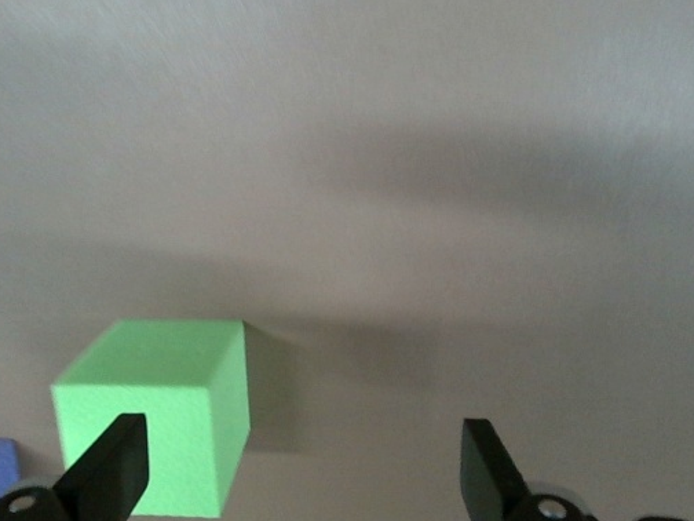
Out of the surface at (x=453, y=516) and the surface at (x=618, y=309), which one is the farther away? the surface at (x=453, y=516)
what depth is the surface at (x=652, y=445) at about 27.0 cm
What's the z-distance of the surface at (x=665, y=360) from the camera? about 25.5 cm
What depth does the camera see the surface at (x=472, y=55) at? about 21.3 cm
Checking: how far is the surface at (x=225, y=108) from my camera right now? about 22.2 cm
